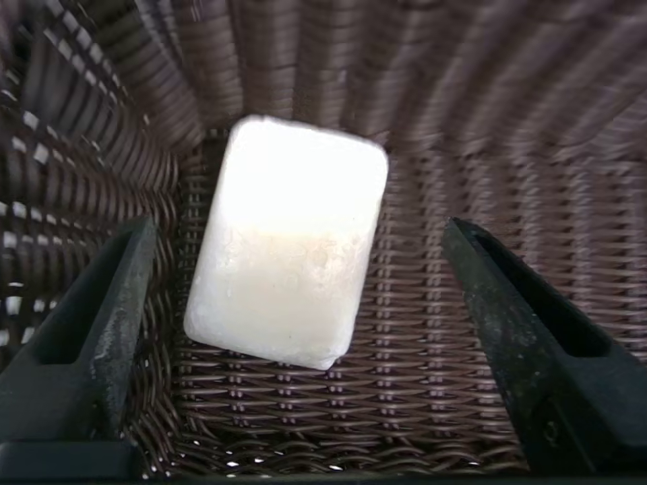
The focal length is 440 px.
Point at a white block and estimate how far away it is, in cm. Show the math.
Position in the image: (285, 242)
Endpoints: (260, 357), (314, 127)
Size in the image = sqrt((314 - 260)^2 + (357 - 127)^2) = 236 px
Real size: about 8.6 cm
Depth = focal length * real size / size in the image = 440 * 8.6 / 236 = 16.0 cm
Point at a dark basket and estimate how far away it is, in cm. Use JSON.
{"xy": [511, 134], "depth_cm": 18.1}
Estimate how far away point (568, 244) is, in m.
0.189
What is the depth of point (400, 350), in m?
0.185
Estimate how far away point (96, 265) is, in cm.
10.4
